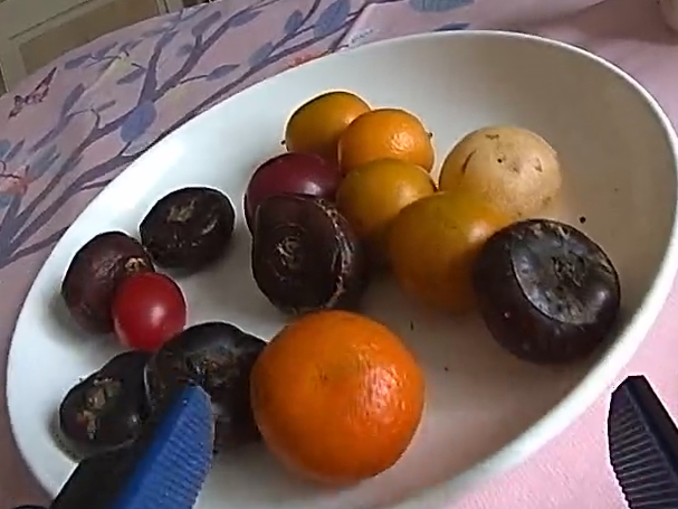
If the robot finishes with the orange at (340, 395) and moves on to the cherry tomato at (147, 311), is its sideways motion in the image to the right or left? Left
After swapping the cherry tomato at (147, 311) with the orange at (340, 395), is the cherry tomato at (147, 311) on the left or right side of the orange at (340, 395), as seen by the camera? Right
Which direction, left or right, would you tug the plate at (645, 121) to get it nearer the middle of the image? Left
